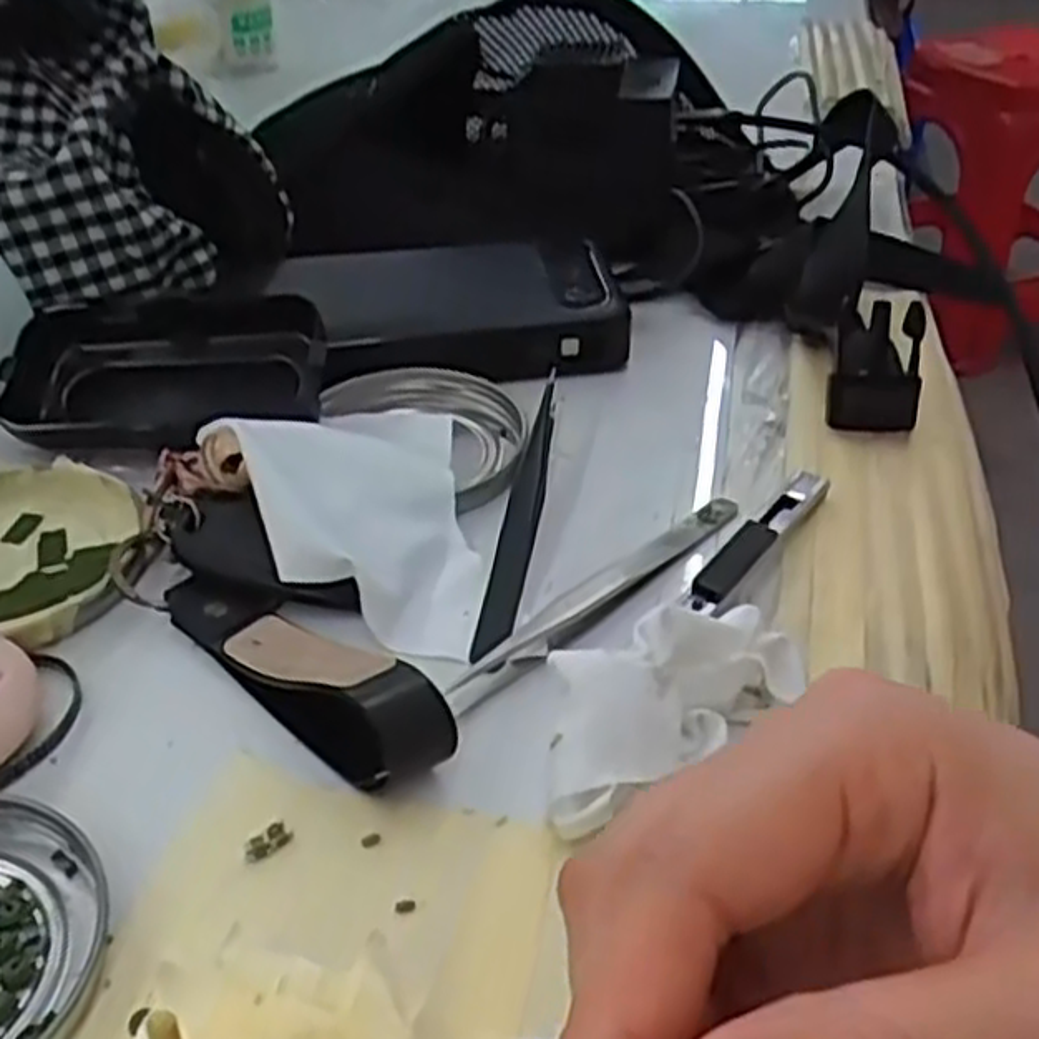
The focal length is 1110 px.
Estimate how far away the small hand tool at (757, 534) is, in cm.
32.8
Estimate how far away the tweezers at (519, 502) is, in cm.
35.4
